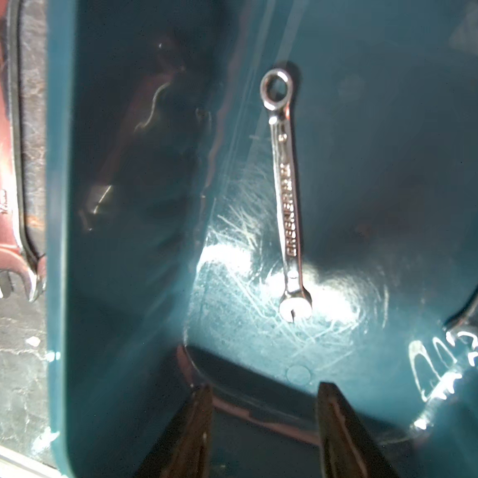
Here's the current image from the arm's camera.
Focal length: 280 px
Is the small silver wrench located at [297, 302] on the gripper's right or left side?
right
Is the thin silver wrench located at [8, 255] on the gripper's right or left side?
left
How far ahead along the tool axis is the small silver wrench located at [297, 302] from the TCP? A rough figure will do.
around 4 centimetres
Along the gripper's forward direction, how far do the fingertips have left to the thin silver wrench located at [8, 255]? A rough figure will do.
around 7 centimetres
